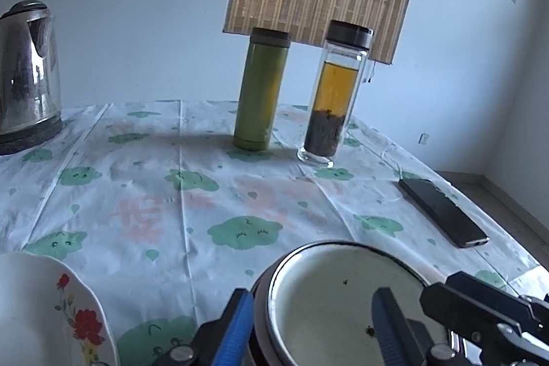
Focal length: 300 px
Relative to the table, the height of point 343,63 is 156 mm.
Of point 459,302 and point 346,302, point 346,302 is lower.
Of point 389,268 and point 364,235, point 389,268 is higher.
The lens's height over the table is 183 mm.
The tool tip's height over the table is 82 mm.
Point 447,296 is 95 mm above the table.
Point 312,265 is 66 mm above the table.
